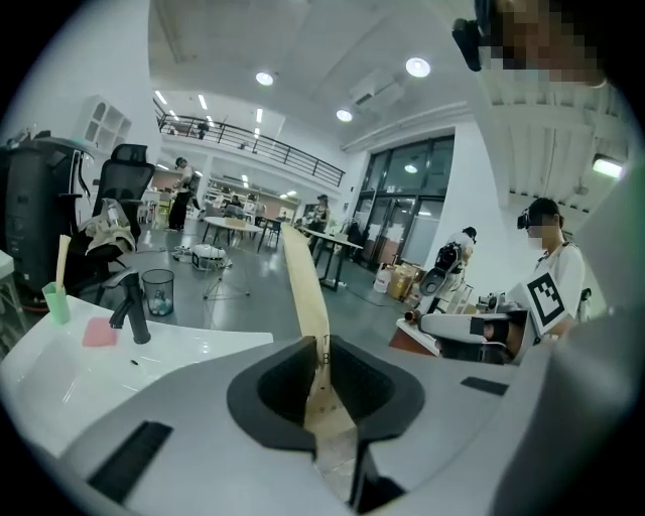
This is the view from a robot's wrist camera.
1. Give the 3D distance separating the surface at (349, 329) and the surface at (213, 311). In m, please. Tell me briefly.
Just about 1.35 m.
2. Next, the distance between the surface at (438, 259) and the surface at (453, 222). In m, please. Tell me briefly.
My estimate is 1.58 m.
3. Checking: how far is the surface at (370, 180) from my camera right now (m)? Tell me briefly.
The camera is 6.01 m from the surface at (370, 180).
4. quick q: the surface at (453, 222) under 6 m from the cam?
yes
5. The surface at (349, 329) and the surface at (203, 299): which is further from the camera? Tell me briefly.
The surface at (349, 329) is further.
